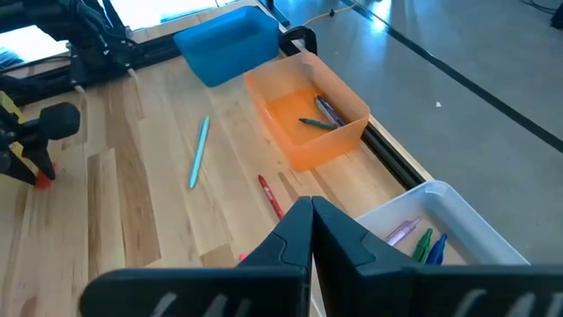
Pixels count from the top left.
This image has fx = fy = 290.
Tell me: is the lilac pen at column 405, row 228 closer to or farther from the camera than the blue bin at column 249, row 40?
Closer.
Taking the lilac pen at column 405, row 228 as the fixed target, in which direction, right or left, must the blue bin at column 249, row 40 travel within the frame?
Right.
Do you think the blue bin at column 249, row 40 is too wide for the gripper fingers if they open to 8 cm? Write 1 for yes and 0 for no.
1
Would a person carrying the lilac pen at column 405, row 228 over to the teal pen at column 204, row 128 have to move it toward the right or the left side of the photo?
Left.
